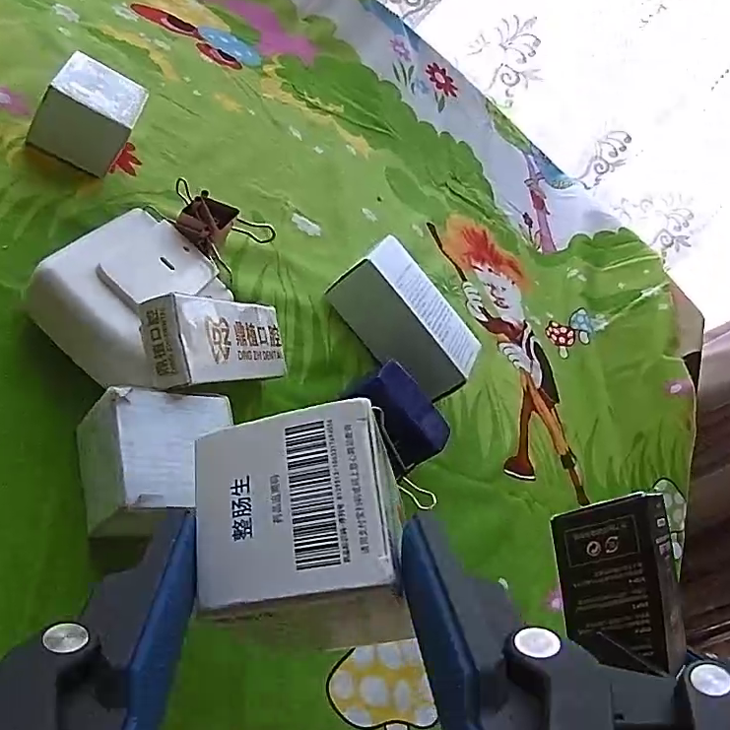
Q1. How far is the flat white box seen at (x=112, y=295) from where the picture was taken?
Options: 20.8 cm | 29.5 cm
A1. 20.8 cm

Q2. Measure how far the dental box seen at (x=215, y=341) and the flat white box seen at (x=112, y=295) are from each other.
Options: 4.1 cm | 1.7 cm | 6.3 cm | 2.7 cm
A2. 4.1 cm

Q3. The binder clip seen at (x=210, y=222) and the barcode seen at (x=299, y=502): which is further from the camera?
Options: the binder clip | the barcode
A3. the binder clip

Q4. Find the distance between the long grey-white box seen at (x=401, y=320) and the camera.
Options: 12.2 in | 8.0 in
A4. 12.2 in

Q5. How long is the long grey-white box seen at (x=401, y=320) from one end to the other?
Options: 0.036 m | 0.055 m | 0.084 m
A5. 0.084 m

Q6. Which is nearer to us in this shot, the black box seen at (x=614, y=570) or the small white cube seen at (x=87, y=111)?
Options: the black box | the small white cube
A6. the black box

